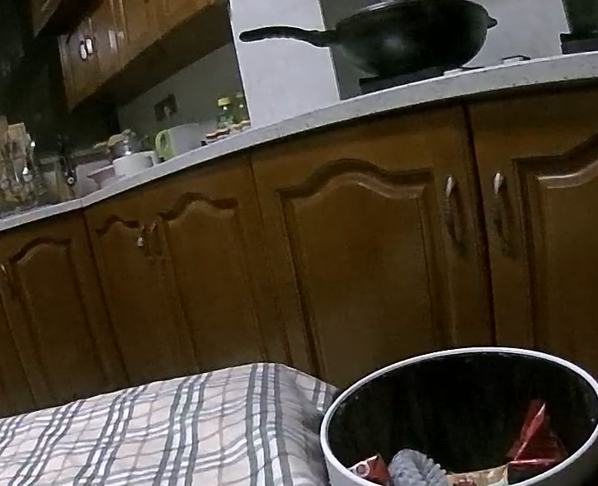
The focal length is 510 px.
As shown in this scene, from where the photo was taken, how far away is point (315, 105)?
1236mm

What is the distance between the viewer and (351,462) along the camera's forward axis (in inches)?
13.61

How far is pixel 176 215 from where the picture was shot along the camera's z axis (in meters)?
1.220

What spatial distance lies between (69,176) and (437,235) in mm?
1688

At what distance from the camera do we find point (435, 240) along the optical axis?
2.409ft

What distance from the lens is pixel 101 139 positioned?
235.6 centimetres

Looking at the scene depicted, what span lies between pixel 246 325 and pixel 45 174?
1.318m

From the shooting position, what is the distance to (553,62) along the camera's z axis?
0.523 meters

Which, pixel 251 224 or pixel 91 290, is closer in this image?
pixel 251 224

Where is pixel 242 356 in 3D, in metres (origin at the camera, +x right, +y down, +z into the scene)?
(-0.134, 0.265, 1.167)

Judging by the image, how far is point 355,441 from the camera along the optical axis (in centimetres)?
36.6

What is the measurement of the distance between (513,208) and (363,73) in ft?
2.265

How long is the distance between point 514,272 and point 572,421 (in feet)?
1.157

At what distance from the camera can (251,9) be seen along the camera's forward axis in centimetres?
131.4

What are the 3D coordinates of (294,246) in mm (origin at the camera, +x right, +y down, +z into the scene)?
(-8, 6, 953)

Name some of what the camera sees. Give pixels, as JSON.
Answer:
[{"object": "grey foam net", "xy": [412, 469]}]

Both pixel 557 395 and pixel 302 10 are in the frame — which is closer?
pixel 557 395
